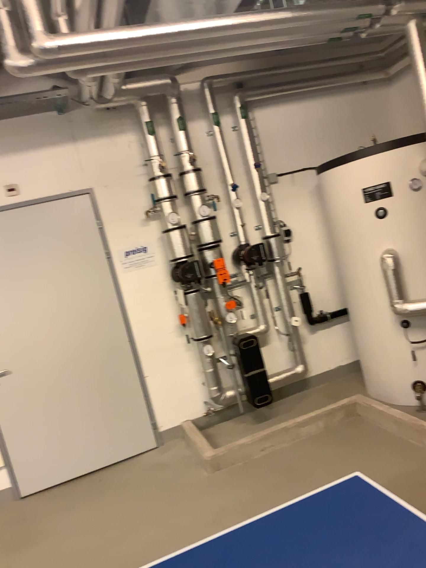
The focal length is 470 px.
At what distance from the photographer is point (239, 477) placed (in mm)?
3193

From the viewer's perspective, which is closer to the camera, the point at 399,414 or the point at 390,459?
the point at 390,459

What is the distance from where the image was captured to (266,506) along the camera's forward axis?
2.81 meters

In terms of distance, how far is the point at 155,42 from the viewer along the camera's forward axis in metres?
2.50

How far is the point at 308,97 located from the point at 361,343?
230 centimetres

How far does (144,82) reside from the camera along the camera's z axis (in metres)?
3.50

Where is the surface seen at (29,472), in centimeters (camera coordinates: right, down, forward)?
(-144, 153, 371)

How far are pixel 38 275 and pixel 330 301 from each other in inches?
105

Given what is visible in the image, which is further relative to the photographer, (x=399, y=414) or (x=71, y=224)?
(x=71, y=224)

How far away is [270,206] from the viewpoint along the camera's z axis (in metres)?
4.34

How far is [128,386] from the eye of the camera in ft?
12.9

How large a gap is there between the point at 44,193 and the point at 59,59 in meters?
1.49

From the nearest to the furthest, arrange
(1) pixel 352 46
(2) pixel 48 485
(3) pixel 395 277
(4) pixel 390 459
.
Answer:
(4) pixel 390 459, (3) pixel 395 277, (2) pixel 48 485, (1) pixel 352 46

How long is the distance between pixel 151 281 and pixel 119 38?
2.04 metres

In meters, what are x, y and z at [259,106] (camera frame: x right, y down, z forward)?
(0.43, -1.55, 4.28)

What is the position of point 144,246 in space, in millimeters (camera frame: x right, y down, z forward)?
(-573, -267, 4000)

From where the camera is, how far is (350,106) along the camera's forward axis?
451 cm

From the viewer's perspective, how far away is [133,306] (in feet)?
13.0

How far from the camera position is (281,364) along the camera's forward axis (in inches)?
173

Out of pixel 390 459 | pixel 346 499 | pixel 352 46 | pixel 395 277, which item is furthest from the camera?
pixel 352 46

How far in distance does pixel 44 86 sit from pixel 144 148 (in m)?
0.89

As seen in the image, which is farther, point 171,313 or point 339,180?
point 171,313

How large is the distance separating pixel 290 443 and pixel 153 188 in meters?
2.27
